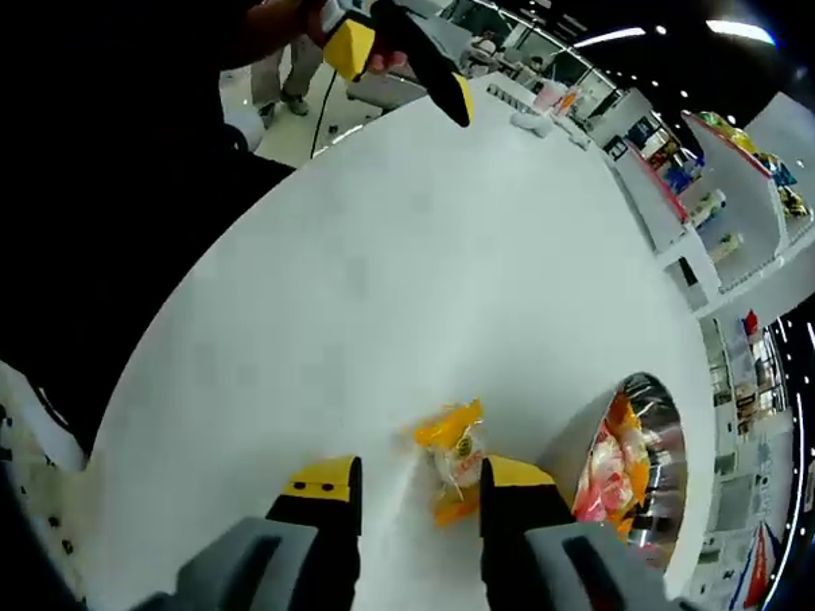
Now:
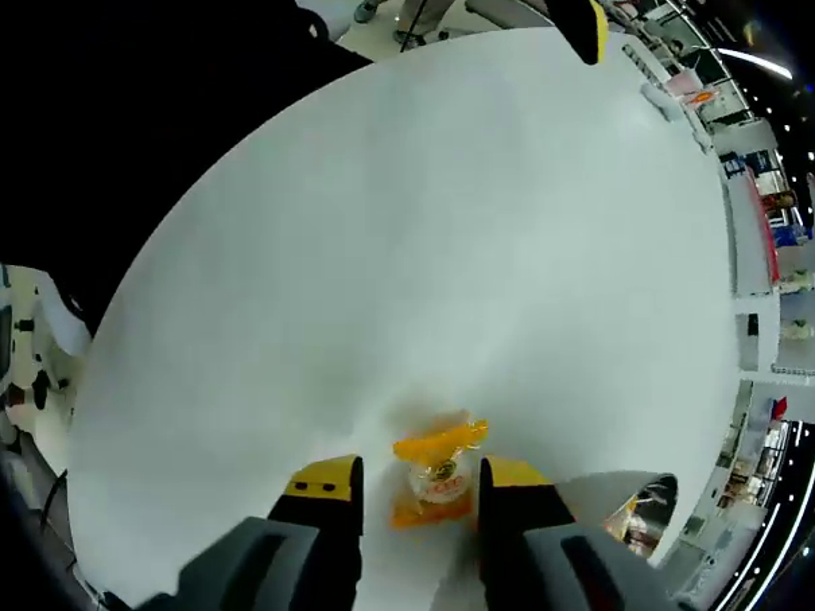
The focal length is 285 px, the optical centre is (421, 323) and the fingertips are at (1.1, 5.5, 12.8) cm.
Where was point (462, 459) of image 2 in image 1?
[474, 434]
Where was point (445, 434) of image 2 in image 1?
[453, 415]
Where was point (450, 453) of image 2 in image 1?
[462, 430]
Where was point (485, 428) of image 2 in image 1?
[480, 405]
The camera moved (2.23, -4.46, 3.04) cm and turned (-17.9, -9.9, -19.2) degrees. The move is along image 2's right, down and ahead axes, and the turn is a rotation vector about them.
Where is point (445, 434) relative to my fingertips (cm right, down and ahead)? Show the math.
Same point in image 1: (453, 415)
Lens distortion: small
Corrected for the turn = (453, 415) rotated by (17.9, 9.9, 19.2) degrees = (484, 339)
Parallax in y = 339 - 434 = -95 px
Pixels from centre = 339 - 323 = 16 px
Depth = (focal length × move down - pixels from centre × move ahead) / parallax = (285 × (-4.46) - 16 × 3.04) / (-95) = (-1271.1 - 48.64) / (-95) = -1319.74 / (-95) = 13.9 cm
Right of the camera ≈ 1.2 cm
Down from the camera ≈ 5.7 cm
Offset = (right, down, depth) - fingertips = (1.2, 5.7, 13.9) - (1.1, 5.5, 12.8) = (0.1, 0.2, 1.1) cm
Between the fingers? maybe
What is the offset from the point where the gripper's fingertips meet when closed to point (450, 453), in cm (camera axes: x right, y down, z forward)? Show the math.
Same point in image 1: (462, 430)
Lens distortion: small
Corrected for the turn = (462, 430) rotated by (17.9, 9.9, 19.2) degrees = (487, 354)
Parallax in y = 354 - 453 = -99 px
Pixels from centre = 354 - 323 = 31 px
Depth = (focal length × move down - pixels from centre × move ahead) / parallax = (285 × (-4.46) - 31 × 3.04) / (-99) = (-1271.1 - 94.24) / (-99) = -1365.34 / (-99) = 13.8 cm
Right of the camera ≈ 1.5 cm
Down from the camera ≈ 6.8 cm
Offset = (right, down, depth) - fingertips = (1.5, 6.8, 13.8) - (1.1, 5.5, 12.8) = (0.4, 1.3, 1.0) cm
Between the fingers? maybe
